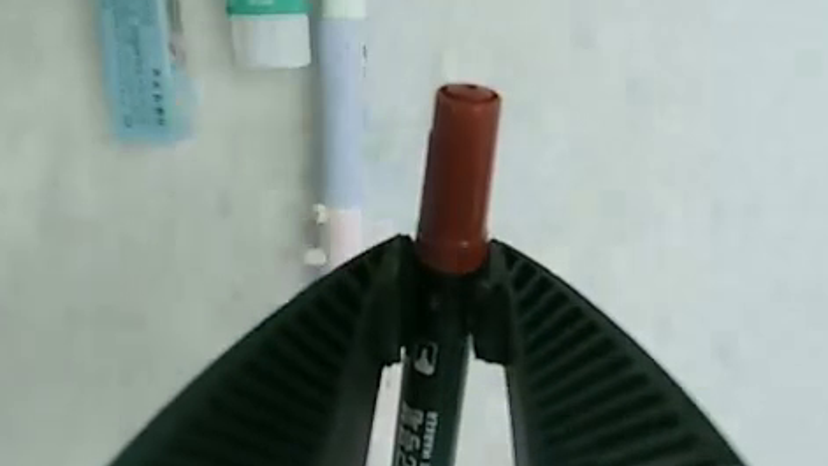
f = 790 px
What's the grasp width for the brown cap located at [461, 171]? 1.1 cm
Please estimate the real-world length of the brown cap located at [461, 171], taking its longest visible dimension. 3.2 cm
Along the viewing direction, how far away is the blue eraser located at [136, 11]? 22.0 cm
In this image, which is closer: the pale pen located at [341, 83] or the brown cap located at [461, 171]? the brown cap
